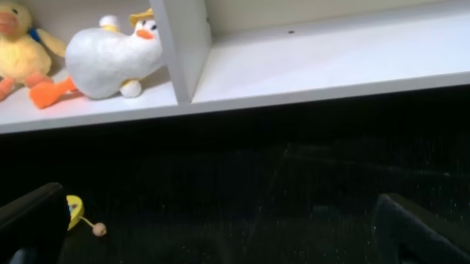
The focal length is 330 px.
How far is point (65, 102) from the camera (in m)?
0.37
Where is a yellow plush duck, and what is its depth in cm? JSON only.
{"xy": [18, 49], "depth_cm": 42.4}
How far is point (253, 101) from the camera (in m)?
0.31
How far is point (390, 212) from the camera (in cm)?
9.1
